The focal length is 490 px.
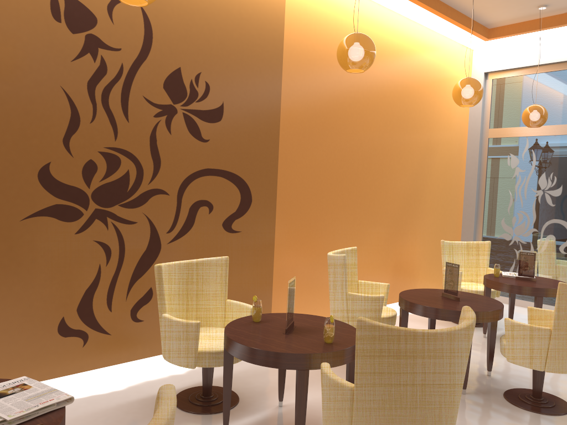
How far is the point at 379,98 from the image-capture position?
6106 mm

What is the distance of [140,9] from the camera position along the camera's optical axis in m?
3.90

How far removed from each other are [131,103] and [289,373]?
2.59 m

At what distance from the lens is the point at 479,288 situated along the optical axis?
19.9ft

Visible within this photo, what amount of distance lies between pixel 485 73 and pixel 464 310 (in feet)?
20.0

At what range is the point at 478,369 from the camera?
4523mm

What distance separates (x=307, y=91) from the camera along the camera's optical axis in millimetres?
5239

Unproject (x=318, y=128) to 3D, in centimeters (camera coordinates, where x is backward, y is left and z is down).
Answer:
(-539, -38, -93)

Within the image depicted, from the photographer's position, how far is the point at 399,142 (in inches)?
255

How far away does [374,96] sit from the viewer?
6038mm

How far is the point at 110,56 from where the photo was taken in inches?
148

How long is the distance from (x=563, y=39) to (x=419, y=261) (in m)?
3.62

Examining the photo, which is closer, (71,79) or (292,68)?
(71,79)

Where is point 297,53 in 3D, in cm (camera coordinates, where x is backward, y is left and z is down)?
(-510, -14, -165)

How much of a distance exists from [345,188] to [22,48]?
3595 mm

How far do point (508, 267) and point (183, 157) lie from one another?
17.8 ft

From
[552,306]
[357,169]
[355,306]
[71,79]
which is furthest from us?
[552,306]

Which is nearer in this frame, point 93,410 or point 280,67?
point 93,410

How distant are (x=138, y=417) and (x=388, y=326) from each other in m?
2.03

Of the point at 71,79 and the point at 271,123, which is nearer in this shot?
the point at 71,79

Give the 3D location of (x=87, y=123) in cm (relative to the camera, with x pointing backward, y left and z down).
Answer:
(-367, 147, -67)

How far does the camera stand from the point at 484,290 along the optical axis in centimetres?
555

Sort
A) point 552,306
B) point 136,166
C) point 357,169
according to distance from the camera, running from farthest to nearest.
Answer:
1. point 552,306
2. point 357,169
3. point 136,166
